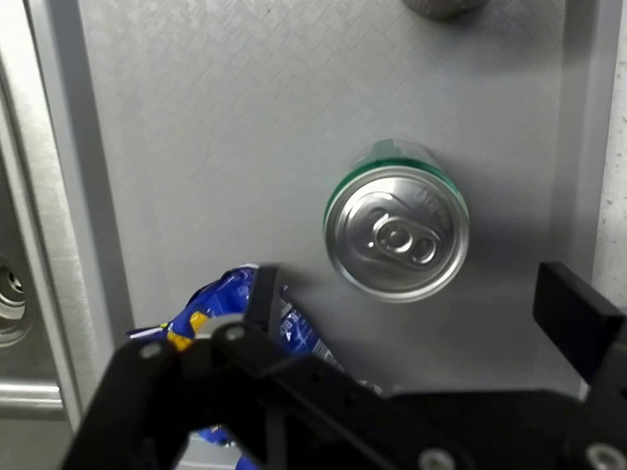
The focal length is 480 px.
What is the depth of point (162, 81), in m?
0.28
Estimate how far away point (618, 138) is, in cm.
25.6
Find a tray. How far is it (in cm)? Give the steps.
Pixel: (251, 89)
Opposite edges: (113, 196), (599, 196)
Size in pixels = 599 − 113 = 486 px
Physical size ≈ 28.3 cm
Distance = focal length × physical size ÷ size in pixels = 480 × 28.3 ÷ 486 = 28.0 cm
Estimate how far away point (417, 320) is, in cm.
29.8
